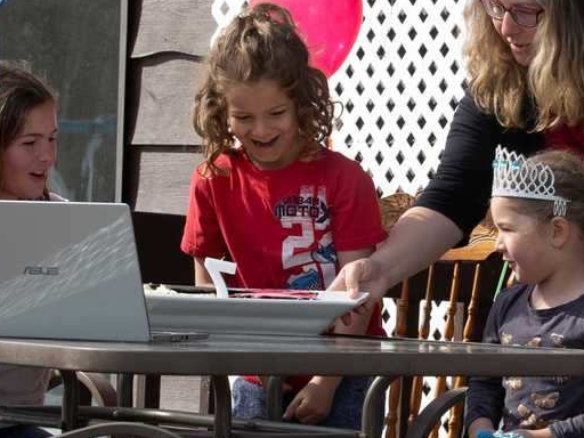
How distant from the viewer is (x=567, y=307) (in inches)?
187

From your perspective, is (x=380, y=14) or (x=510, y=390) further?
(x=380, y=14)

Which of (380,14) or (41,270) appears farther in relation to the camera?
(380,14)

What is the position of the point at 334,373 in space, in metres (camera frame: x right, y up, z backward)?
(0.04, -0.16, -3.17)

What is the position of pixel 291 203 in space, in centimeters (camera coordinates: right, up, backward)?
(0, 3, -523)

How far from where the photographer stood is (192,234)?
543 centimetres

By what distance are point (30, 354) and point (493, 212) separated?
75.0 inches

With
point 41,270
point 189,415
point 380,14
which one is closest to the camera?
point 41,270

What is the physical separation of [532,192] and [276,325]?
983 millimetres

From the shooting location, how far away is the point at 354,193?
206 inches

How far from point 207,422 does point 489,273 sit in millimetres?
2370

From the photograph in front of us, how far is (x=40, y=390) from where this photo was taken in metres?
5.43

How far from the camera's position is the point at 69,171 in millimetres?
10385

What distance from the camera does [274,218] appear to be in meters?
5.22

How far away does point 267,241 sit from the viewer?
17.1 ft

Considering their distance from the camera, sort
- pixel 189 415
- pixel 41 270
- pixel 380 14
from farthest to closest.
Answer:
pixel 380 14 → pixel 189 415 → pixel 41 270

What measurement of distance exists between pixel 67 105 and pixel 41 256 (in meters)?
7.10

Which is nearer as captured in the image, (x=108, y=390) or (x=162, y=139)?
(x=108, y=390)

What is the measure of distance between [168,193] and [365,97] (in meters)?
1.12

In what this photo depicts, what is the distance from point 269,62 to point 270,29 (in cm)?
22

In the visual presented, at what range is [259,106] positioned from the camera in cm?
513

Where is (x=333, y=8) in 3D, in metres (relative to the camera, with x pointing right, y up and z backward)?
(0.12, 0.58, -8.49)

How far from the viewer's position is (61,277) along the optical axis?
11.1ft
